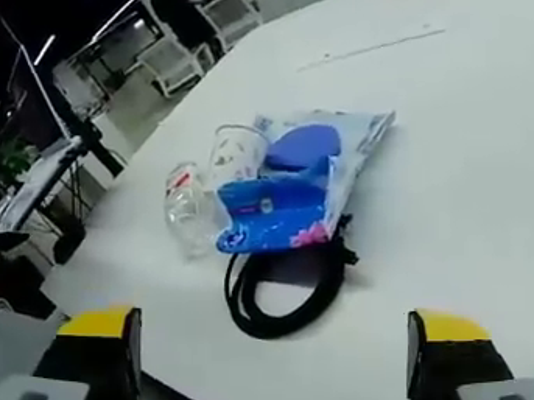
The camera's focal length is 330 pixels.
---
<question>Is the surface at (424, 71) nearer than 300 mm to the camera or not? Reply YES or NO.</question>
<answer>NO</answer>
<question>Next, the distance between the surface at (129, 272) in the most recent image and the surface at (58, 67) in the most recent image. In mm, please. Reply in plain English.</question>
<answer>Roughly 5719 mm in a straight line.</answer>
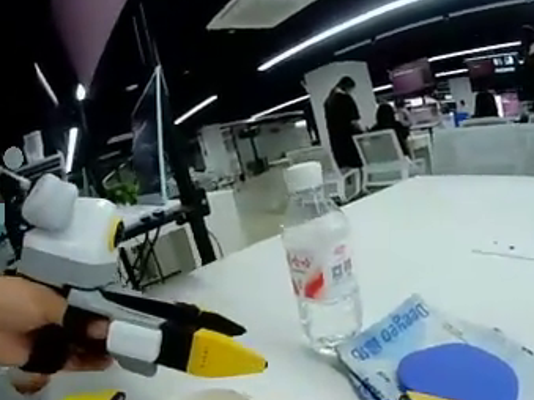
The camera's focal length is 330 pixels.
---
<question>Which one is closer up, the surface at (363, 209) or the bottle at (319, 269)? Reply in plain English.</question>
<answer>The bottle at (319, 269) is the nearer one.</answer>
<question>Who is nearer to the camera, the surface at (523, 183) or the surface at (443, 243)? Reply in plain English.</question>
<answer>The surface at (443, 243) is in front.</answer>
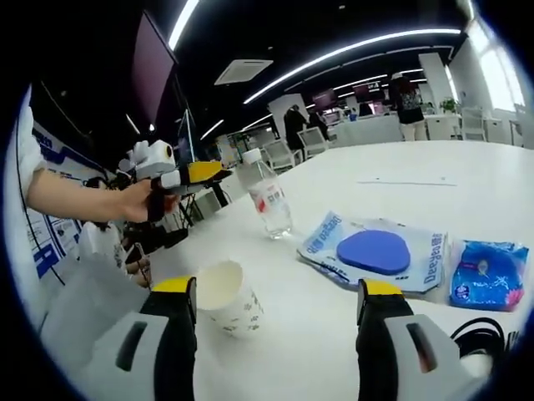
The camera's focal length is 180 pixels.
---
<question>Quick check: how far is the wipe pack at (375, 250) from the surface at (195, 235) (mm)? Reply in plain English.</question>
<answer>Straight line: 496 mm.</answer>
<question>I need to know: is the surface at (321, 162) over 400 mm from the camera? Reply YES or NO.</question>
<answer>YES</answer>
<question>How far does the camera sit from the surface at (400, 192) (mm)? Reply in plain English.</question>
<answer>That's 332 mm.</answer>
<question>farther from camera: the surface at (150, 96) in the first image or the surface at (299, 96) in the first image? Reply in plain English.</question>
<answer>The surface at (150, 96) in the first image is the more distant one.</answer>
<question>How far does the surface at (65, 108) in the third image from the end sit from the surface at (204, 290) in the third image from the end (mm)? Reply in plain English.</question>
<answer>Roughly 645 mm in a straight line.</answer>
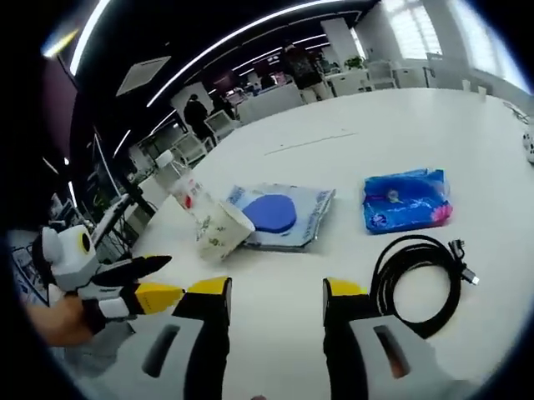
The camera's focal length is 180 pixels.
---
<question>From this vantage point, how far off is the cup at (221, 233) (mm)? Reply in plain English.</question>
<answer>Estimated at 227 mm.</answer>
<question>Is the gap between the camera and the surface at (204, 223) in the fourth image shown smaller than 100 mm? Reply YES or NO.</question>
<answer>NO</answer>
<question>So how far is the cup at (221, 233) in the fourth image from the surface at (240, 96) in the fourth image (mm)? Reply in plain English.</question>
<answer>About 3700 mm apart.</answer>
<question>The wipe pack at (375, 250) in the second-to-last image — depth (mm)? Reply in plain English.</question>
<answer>The depth is 205 mm.</answer>
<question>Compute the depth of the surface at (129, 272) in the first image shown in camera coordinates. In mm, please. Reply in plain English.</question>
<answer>It's roughly 426 mm from the lens.</answer>
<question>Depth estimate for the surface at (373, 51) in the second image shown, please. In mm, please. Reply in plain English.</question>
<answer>Somewhere near 5287 mm.</answer>
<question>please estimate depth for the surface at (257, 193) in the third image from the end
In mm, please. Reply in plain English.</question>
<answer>Its depth is about 4978 mm.</answer>
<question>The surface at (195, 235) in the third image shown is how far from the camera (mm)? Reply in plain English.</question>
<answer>The surface at (195, 235) in the third image shown sits about 512 mm away.</answer>
